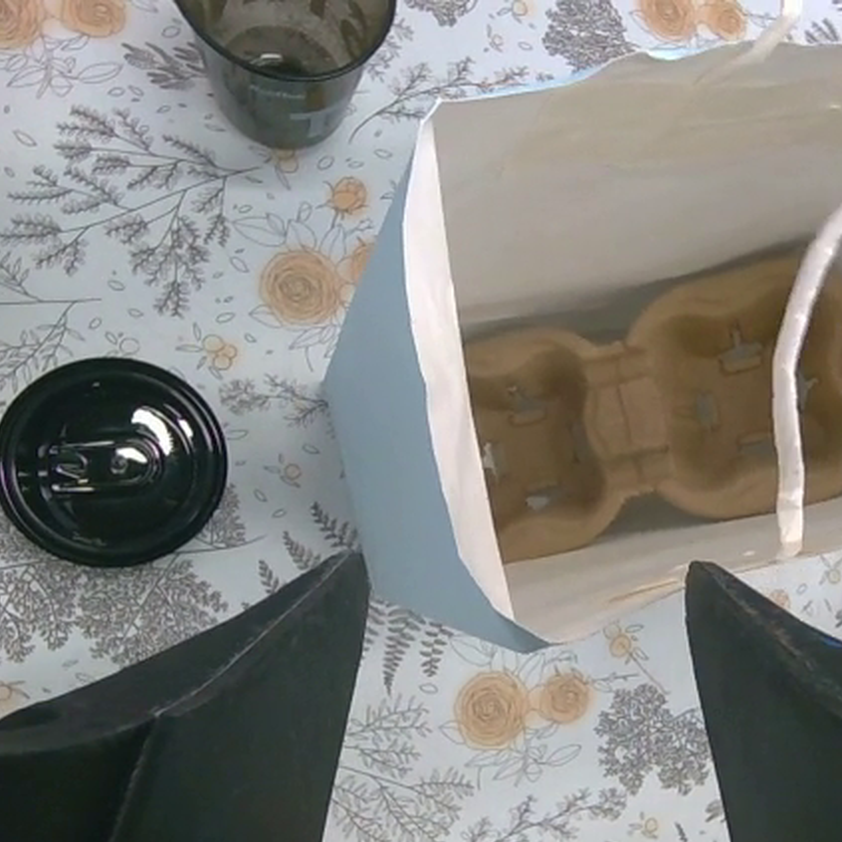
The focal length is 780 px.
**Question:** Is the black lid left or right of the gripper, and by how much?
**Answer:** Maybe 0.182 meters to the left.

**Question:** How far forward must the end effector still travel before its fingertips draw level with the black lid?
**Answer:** 0.145 meters along the approach axis.

